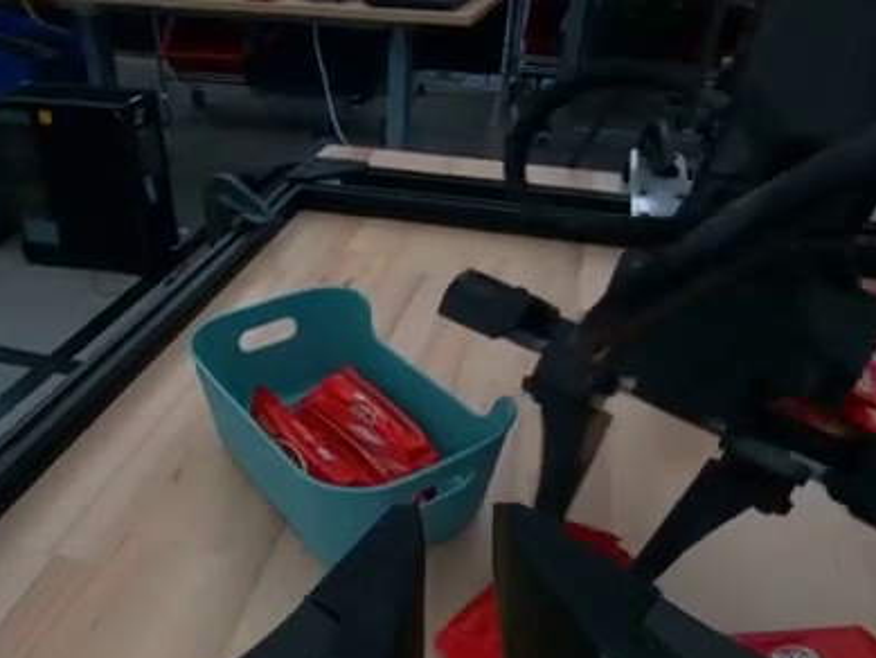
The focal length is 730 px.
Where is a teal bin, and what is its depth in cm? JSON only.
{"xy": [327, 341], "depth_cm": 38.7}
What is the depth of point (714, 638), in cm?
6.5
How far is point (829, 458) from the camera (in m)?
0.22
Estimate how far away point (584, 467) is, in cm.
27.6
